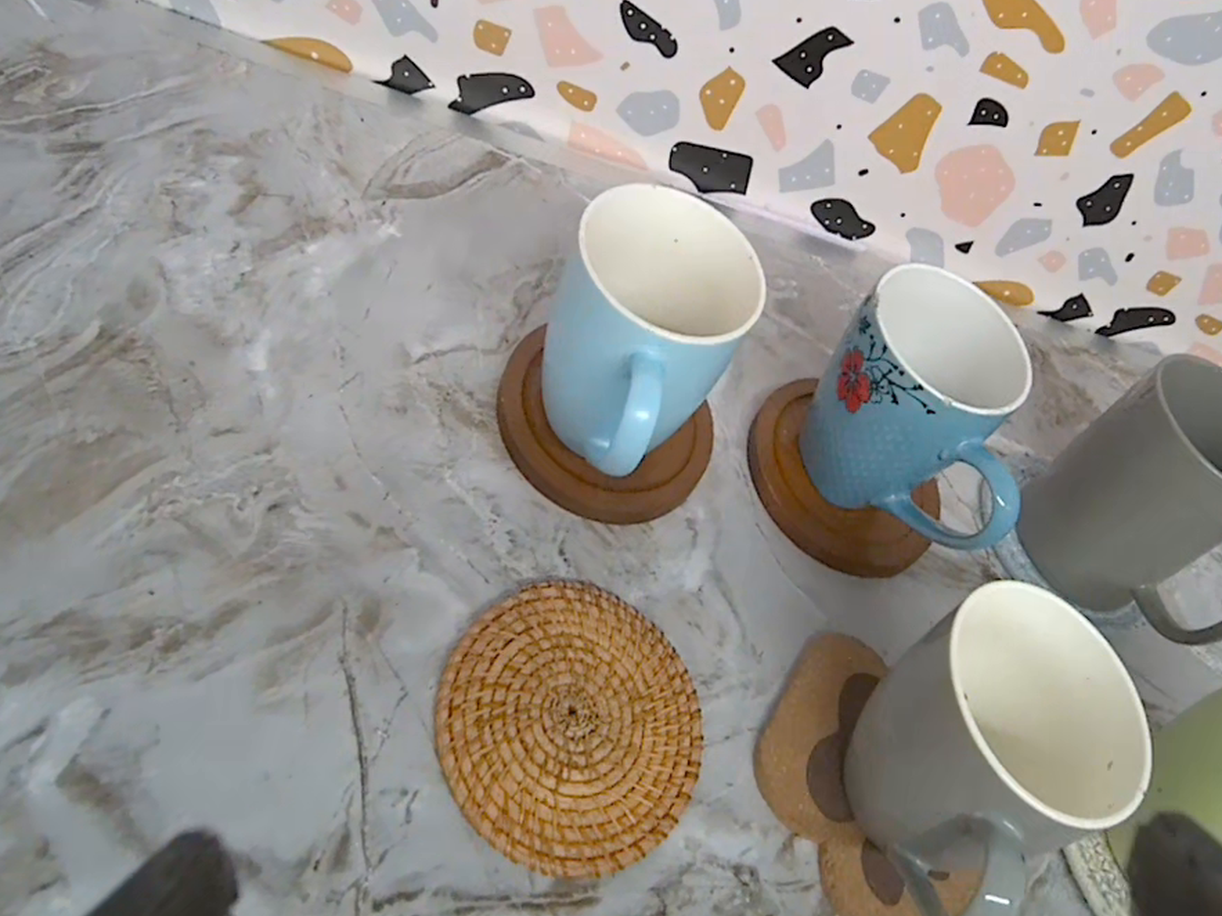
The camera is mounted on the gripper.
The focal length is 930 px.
Tell me how wide the rattan coaster seen at (568,706) is. [meters] Digits only.
0.102
What's the end-to-end length of the light blue mug seen at (641,354) in meters? Digits only.
0.117
Please work out how wide the light blue mug seen at (641,354) is. [meters] Digits only.
0.073
Tell me how far into the scene the brown wooden disc seen at (604,509) sits, measured from the camera. [meters] Digits only.
0.423
In this picture, how far from the camera is the light blue mug seen at (641,354) in meters? Digits only.
0.359
